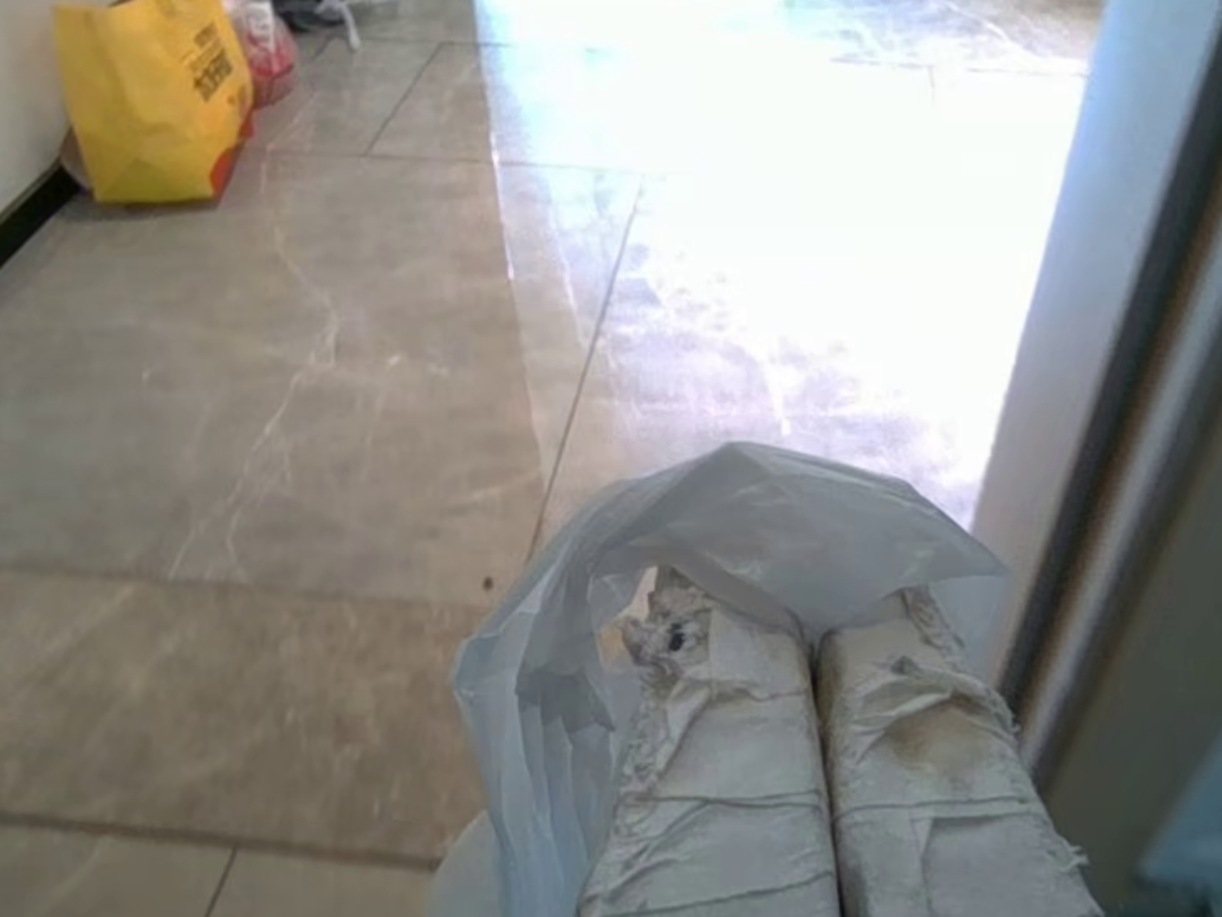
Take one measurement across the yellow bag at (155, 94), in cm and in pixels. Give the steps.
Physical span: about 25.0 cm
Opposite edges: (71, 120), (247, 67)
Span in pixels = sqrt((247 - 71)^2 + (120 - 67)^2) = 184 px
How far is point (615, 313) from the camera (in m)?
1.303
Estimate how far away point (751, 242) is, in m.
1.413
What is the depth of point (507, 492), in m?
1.090
